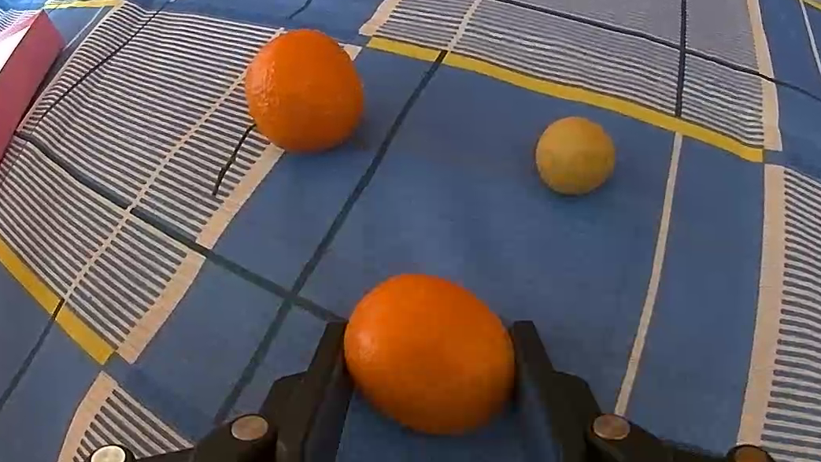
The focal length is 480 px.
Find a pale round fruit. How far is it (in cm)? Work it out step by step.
Pixel: (575, 153)
Endpoints: (575, 116), (575, 196)
Apparent span = 196 - 116 = 80 px
Physical span ≈ 2.4 cm
Distance = focal length · physical span / apparent span = 480 · 2.4 / 80 = 14.4 cm
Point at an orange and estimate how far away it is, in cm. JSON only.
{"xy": [430, 353], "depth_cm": 9.6}
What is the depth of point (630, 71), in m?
0.174
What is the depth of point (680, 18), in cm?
19.3
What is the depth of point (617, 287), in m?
0.128
